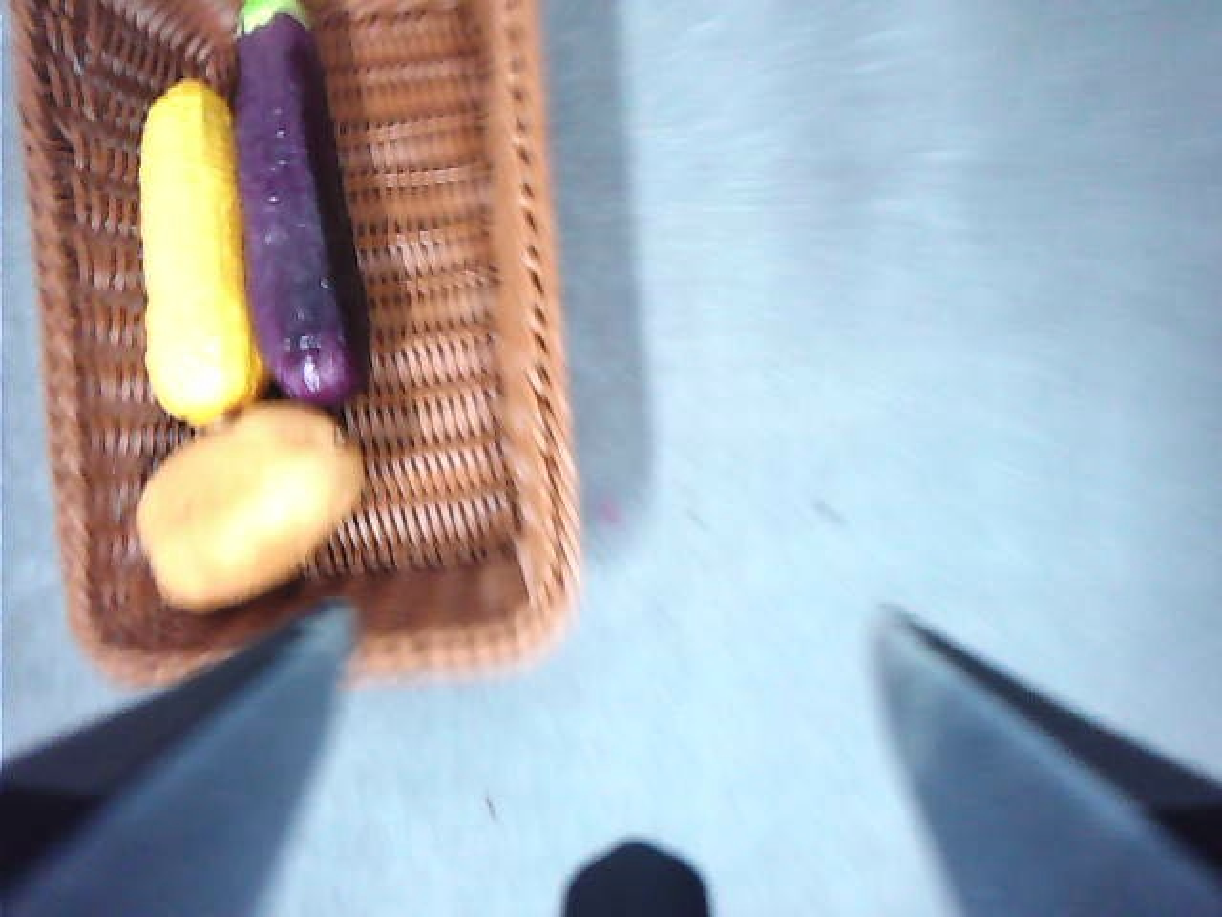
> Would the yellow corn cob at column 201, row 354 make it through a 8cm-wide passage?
Yes
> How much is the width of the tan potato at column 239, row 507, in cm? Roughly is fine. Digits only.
8
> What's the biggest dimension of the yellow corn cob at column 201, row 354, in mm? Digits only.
126
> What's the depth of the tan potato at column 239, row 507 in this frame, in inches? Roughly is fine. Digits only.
12
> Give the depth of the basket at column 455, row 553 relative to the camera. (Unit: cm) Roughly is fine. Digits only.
35
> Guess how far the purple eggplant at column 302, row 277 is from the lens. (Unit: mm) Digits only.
318
